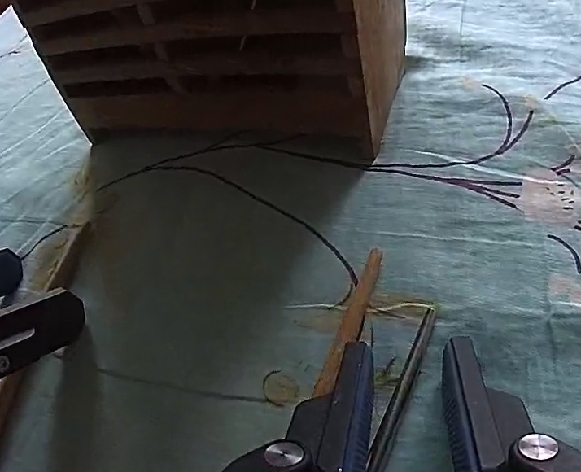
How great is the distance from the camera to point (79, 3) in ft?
0.478

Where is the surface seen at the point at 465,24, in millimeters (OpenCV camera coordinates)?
(74, -94, 196)

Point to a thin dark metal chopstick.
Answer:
(392, 418)

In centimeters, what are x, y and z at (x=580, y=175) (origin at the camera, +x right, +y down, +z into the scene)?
(8.7, -1.9, 13.3)

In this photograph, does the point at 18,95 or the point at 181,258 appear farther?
the point at 18,95

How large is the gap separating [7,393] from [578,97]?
0.221 metres

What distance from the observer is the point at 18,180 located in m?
0.209

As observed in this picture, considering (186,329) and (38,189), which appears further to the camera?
(38,189)

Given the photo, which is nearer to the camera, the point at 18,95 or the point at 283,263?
the point at 283,263

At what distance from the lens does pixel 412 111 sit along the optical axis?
0.556 feet

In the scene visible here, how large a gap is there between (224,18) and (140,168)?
0.241 ft

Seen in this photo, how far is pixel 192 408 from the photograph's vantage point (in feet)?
0.404

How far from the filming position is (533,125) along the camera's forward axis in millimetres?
149

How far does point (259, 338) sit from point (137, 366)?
0.123 ft

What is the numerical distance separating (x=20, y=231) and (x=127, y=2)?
0.102m

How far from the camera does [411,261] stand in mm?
132

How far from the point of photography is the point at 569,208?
128 mm

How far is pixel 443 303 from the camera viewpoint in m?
0.122
